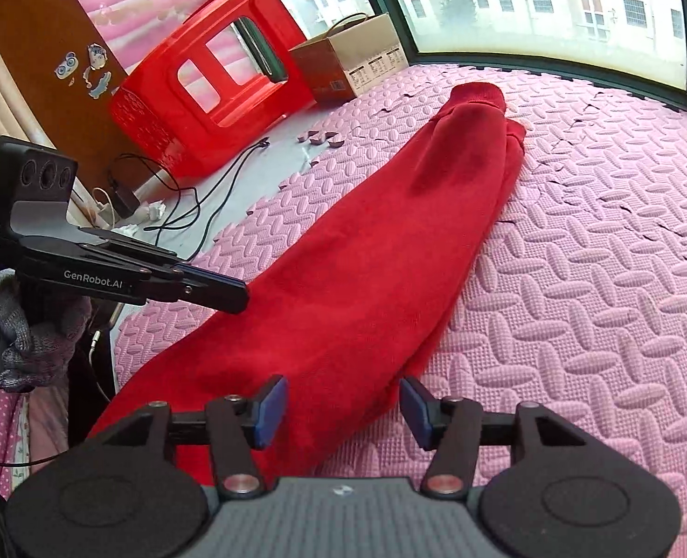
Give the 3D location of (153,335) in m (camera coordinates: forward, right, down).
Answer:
(0.331, -0.205, 0.058)

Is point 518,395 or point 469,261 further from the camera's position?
point 469,261

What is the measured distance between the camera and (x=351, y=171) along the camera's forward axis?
39.0 cm

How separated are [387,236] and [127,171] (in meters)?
0.94

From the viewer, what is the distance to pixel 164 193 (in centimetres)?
70.8

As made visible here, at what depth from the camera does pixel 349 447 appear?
0.590 ft

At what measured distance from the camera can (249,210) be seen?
42.8 cm

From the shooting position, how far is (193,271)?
19.2 cm

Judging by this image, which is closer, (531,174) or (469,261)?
(469,261)

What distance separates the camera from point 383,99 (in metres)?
0.52

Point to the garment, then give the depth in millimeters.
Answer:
(366, 256), 225 millimeters

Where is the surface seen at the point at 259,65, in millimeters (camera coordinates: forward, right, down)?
(1042, -295, -762)

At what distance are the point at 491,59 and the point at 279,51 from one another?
1.394 feet

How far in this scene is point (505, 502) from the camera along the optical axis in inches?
1.75

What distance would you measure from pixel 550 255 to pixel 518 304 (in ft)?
0.16

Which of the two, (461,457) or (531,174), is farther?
(531,174)

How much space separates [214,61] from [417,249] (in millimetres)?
939

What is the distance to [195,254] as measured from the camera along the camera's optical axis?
16.03 inches

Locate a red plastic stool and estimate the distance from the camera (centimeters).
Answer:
[202, 83], 85.3 centimeters
